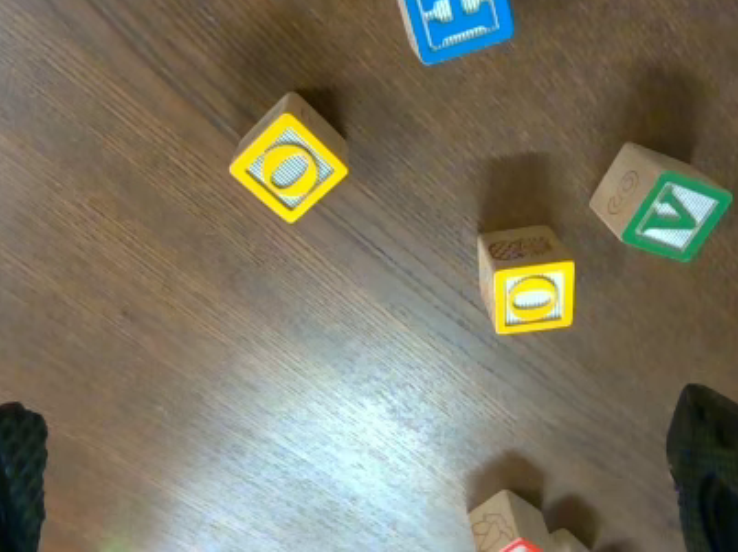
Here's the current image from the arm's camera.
Seen from the wrist camera, is moving the green-edged block @ [687, 204] toward the yellow-faced wooden block @ [524, 257] a move to the right or to the left? left
Hey, can you tell me if the yellow-faced wooden block @ [524, 257] is wider than 0.7 inches? Return a boolean. true
